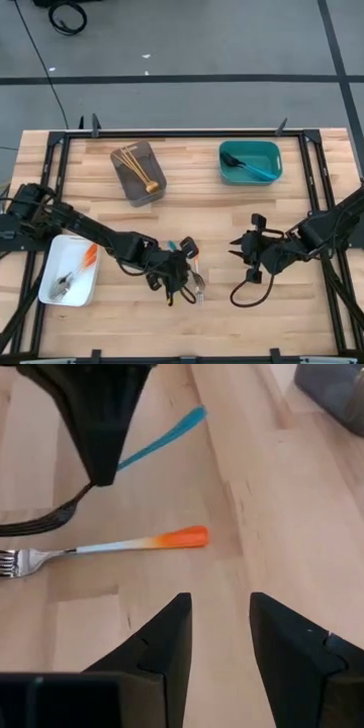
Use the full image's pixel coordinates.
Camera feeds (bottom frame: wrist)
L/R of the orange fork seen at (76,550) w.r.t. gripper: Left.
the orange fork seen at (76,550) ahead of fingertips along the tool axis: 11.7 cm.
